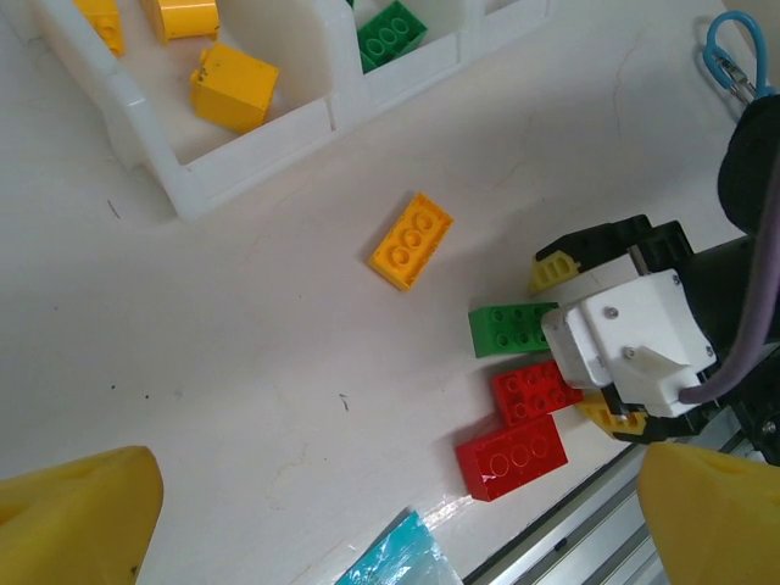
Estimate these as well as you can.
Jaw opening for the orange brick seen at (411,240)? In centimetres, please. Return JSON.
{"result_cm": 3}

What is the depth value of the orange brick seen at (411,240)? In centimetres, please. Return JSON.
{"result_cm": 32}

